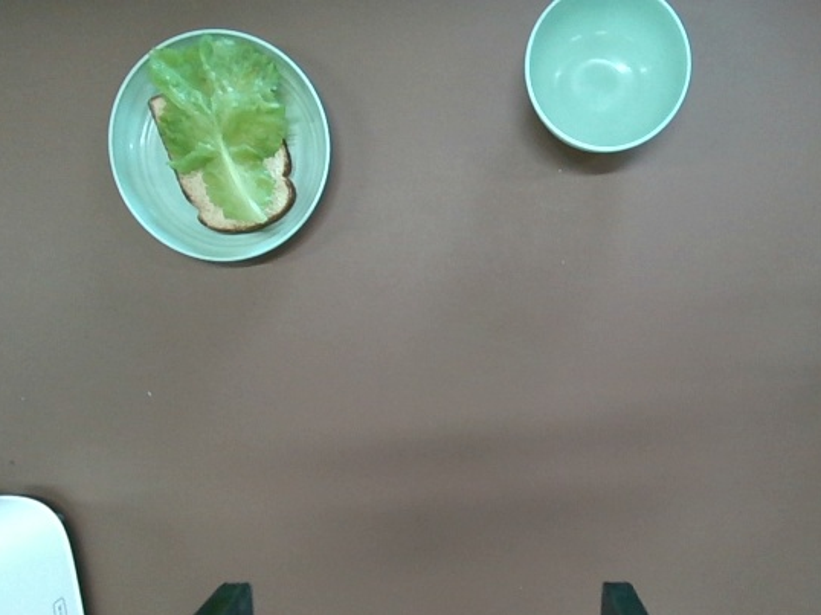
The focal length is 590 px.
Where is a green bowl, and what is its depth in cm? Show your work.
Position in the image: (608, 61)
Opposite edges: (525, 76), (688, 76)
Size in the image = 688 − 525 = 163 px
Actual size ≈ 13.5 cm
Distance = focal length × actual size / size in the image = 590 × 13.5 / 163 = 48.9 cm
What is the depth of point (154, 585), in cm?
60.1
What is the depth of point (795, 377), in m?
0.555
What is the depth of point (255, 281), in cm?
56.2
